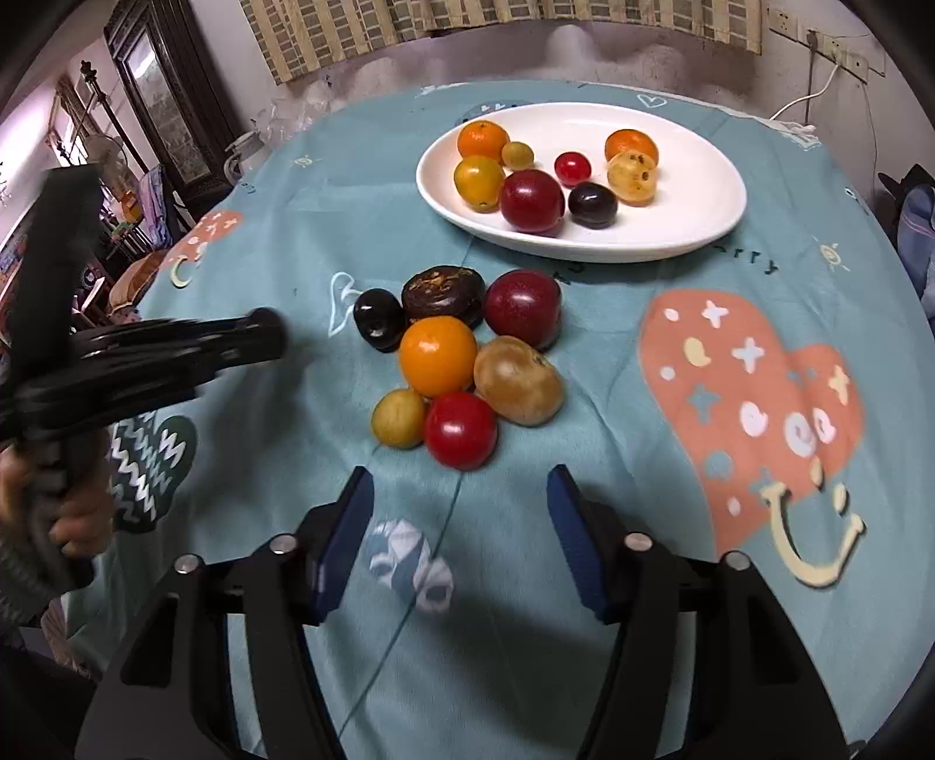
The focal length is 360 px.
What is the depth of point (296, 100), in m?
0.846
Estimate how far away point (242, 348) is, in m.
0.150
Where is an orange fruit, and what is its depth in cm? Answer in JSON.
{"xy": [439, 346], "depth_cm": 15.6}
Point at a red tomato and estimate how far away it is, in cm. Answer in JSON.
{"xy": [462, 420], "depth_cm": 14.3}
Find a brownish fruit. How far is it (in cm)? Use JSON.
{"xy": [514, 378], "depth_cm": 14.0}
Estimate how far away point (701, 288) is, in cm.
17.3
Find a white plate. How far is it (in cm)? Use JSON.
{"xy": [699, 201], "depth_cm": 19.7}
